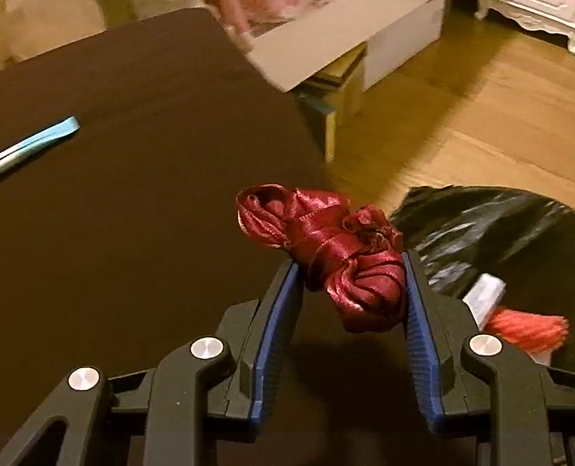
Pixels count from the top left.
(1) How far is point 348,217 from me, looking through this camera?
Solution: 121 mm
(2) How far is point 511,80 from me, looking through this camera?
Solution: 1297 mm
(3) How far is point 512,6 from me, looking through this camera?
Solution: 1466 mm
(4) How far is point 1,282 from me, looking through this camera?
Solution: 192 mm
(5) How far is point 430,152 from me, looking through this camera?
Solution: 1082 mm
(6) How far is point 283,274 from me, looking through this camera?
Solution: 111 mm
